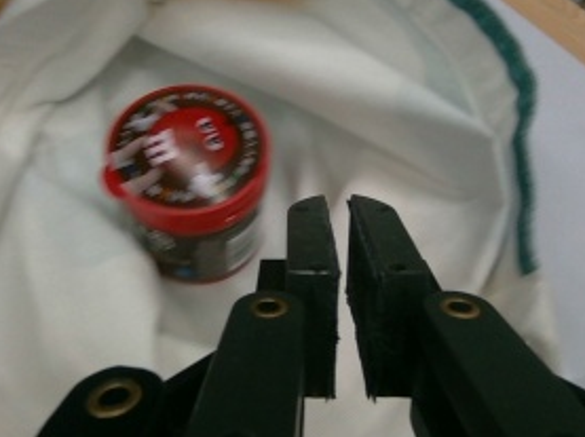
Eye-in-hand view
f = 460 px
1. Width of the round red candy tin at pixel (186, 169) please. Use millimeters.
59 millimeters
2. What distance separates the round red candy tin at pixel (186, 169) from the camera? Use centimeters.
17.2 centimeters
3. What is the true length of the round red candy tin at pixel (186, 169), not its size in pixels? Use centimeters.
8.8 centimeters
